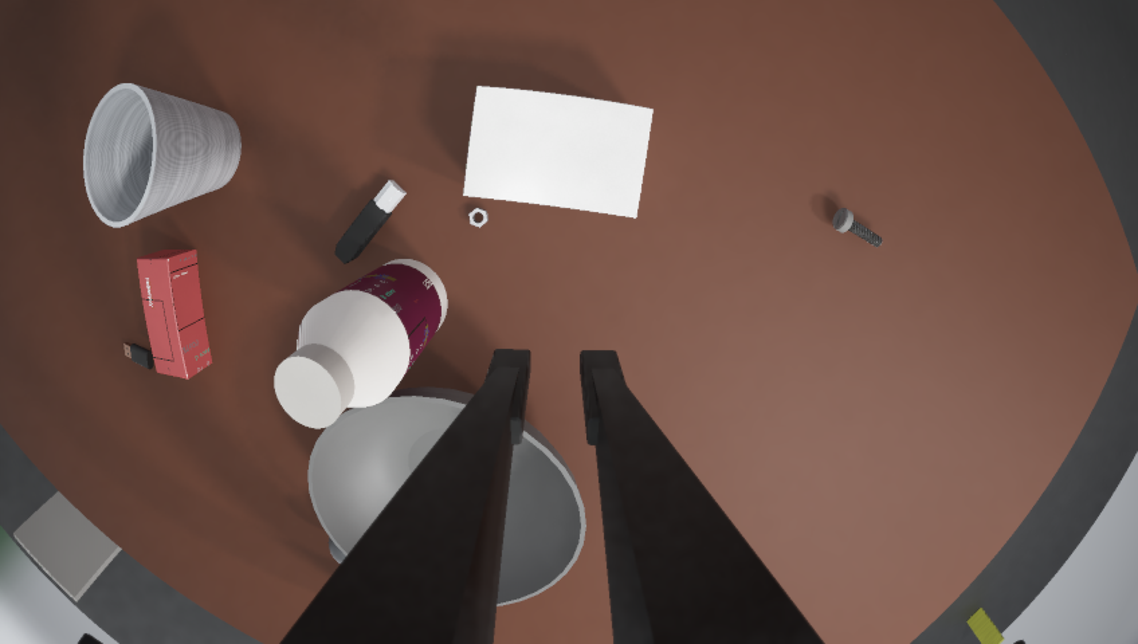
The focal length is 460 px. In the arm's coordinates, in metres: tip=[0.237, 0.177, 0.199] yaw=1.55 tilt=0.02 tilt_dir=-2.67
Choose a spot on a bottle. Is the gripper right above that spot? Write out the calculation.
Bottle: pixel (360, 342)
Where the gripper would land: (558, 269)
Offset right in the image: about -0.079 m
Offset up in the image: about -0.008 m
Image right, in the arm's axes = (cos(yaw), sin(yaw)) = (cos(1.55), sin(1.55)) = (0.021, 1.000)
Image up, in the arm's axes = (-sin(yaw), cos(yaw)) = (-1.000, 0.021)
Move = offset right * image right + offset up * image up = -0.079 * (0.021, 1.000) + (-0.008) * (-1.000, 0.021) = (0.006, -0.079) m
Target = tip + move = (0.237, 0.177) + (0.006, -0.079) = (0.243, 0.098) m
Distance to move = sqrt(0.006^2 + (-0.079)^2) = 0.079 m
Lined up (within 0.02 m)? 0.079 >= 0.02, so no
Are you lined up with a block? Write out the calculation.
Block: pixel (557, 150)
Where the gripper would land: (558, 269)
Offset right in the image: about -0.001 m
Offset up in the image: about 0.066 m
Image right, in the arm's axes = (cos(yaw), sin(yaw)) = (cos(1.55), sin(1.55)) = (0.021, 1.000)
Image up, in the arm's axes = (-sin(yaw), cos(yaw)) = (-1.000, 0.021)
Move = offset right * image right + offset up * image up = -0.001 * (0.021, 1.000) + 0.066 * (-1.000, 0.021) = (-0.066, 0.000) m
Target = tip + move = (0.237, 0.177) + (-0.066, 0.000) = (0.171, 0.177) m
Distance to move = sqrt((-0.066)^2 + 0.000^2) = 0.066 m
Lined up (within 0.02 m)? 0.066 >= 0.02, so no
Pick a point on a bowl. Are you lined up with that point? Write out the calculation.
Bowl: pixel (397, 444)
Where the gripper would land: (558, 269)
Offset right in the image: about -0.111 m
Offset up in the image: about -0.120 m
Image right, in the arm's axes = (cos(yaw), sin(yaw)) = (cos(1.55), sin(1.55)) = (0.021, 1.000)
Image up, in the arm's axes = (-sin(yaw), cos(yaw)) = (-1.000, 0.021)
Move = offset right * image right + offset up * image up = -0.111 * (0.021, 1.000) + (-0.120) * (-1.000, 0.021) = (0.118, -0.114) m
Target = tip + move = (0.237, 0.177) + (0.118, -0.114) = (0.355, 0.063) m
Distance to move = sqrt(0.118^2 + (-0.114)^2) = 0.164 m
Lined up (within 0.02 m)? 0.164 >= 0.02, so no
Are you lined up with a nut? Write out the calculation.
Nut: pixel (473, 219)
Where the gripper would land: (558, 269)
Offset right in the image: about -0.049 m
Offset up in the image: about 0.030 m
Image right, in the arm's axes = (cos(yaw), sin(yaw)) = (cos(1.55), sin(1.55)) = (0.021, 1.000)
Image up, in the arm's axes = (-sin(yaw), cos(yaw)) = (-1.000, 0.021)
Move = offset right * image right + offset up * image up = -0.049 * (0.021, 1.000) + 0.030 * (-1.000, 0.021) = (-0.031, -0.048) m
Target = tip + move = (0.237, 0.177) + (-0.031, -0.048) = (0.206, 0.129) m
Distance to move = sqrt((-0.031)^2 + (-0.048)^2) = 0.057 m
Lined up (within 0.02 m)? 0.057 >= 0.02, so no
